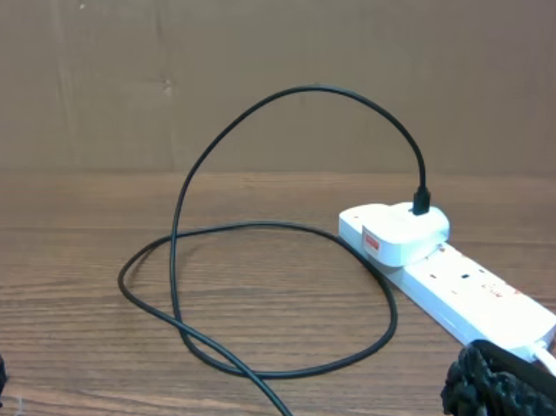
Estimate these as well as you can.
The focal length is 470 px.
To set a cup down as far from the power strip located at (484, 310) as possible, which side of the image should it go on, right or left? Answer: left
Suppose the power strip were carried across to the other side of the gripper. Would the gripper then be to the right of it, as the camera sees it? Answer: yes
